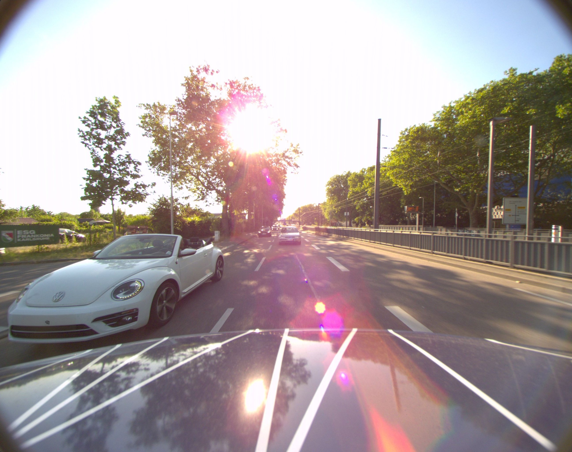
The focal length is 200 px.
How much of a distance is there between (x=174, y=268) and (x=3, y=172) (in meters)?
43.6

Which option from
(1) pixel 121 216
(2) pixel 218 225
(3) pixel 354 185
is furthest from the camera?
(3) pixel 354 185

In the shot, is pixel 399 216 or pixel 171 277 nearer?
pixel 171 277

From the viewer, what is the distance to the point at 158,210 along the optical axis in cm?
1947

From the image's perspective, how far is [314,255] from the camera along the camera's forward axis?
10.9 meters

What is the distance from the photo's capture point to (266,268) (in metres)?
7.65

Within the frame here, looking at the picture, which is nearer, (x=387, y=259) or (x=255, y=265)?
(x=255, y=265)

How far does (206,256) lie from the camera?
5.06 m

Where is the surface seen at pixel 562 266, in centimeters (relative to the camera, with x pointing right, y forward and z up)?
(637, 465, -89)

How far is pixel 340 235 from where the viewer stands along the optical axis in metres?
20.7

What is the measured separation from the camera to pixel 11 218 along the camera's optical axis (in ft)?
87.2

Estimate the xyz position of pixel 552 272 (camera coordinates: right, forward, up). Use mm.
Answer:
(6335, 4802, -1055)

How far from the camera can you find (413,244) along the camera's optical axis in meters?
9.70

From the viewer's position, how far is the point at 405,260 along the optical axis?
29.3ft

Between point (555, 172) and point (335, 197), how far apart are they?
1910 inches

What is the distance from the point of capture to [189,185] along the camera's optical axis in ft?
80.2

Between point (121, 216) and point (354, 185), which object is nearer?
point (121, 216)

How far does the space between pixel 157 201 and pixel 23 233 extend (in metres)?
10.8

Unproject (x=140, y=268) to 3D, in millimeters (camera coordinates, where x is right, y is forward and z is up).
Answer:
(-2489, 3413, -675)

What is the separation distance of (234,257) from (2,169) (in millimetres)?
39246

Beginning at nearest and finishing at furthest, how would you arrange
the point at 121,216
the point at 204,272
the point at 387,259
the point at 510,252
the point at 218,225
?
the point at 204,272 < the point at 510,252 < the point at 387,259 < the point at 218,225 < the point at 121,216

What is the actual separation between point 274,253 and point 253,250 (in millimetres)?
2444

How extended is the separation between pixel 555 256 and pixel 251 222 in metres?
40.2
